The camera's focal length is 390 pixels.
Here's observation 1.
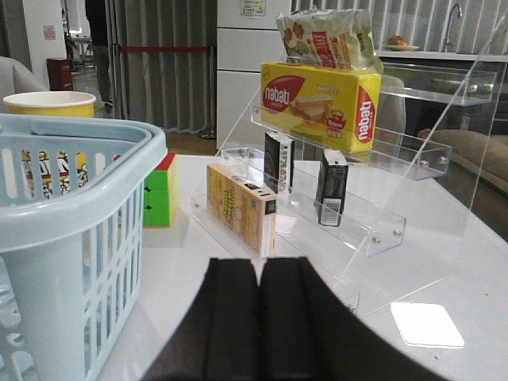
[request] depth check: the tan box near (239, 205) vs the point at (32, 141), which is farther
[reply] The tan box near (239, 205)
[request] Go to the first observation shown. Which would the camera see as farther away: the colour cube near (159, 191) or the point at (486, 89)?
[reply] The colour cube near (159, 191)
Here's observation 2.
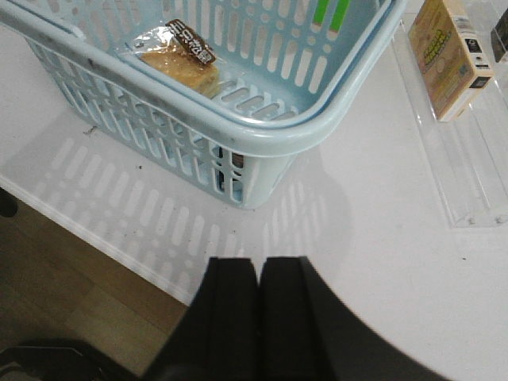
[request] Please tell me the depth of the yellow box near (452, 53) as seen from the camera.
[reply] 45.6 cm
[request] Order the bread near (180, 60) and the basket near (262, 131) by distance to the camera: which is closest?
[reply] The basket
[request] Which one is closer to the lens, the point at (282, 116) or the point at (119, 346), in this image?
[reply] The point at (282, 116)
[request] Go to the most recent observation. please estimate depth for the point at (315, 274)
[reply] 10.1 cm
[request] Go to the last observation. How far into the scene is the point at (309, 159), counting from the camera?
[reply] 45.4 cm
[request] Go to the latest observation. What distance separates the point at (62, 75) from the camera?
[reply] 35.8 cm
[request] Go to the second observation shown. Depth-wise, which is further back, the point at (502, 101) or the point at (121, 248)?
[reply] The point at (502, 101)
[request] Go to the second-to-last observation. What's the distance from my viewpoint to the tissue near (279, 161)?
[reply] 50.0 cm
